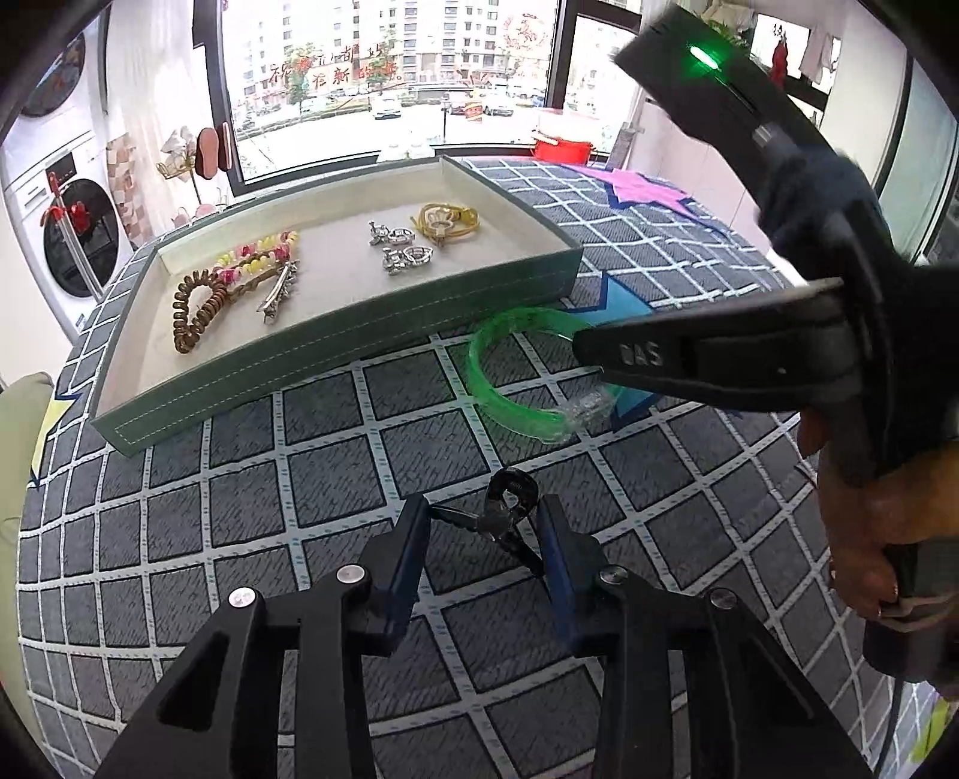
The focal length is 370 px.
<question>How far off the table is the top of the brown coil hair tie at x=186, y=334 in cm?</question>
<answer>about 2.9 centimetres</answer>
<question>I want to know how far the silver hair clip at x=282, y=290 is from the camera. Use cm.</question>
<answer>about 19.9 centimetres</answer>
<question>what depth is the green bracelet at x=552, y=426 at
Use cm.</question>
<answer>about 15.4 centimetres</answer>
